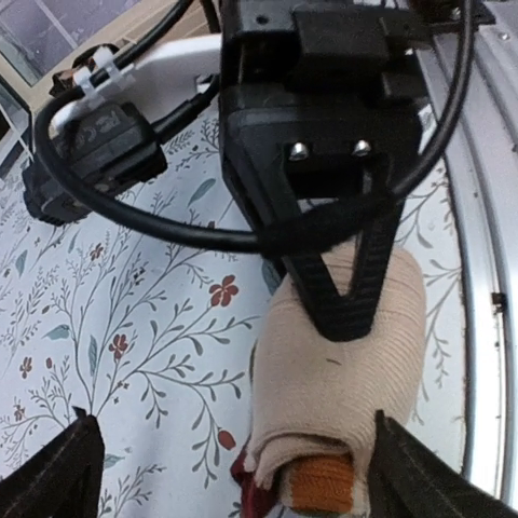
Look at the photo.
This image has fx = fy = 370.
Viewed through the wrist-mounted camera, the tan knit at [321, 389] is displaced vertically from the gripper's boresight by 1.3 centimetres up.
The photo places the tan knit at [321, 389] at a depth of 9.5 centimetres.
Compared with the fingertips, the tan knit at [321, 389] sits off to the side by 2.4 centimetres to the right.
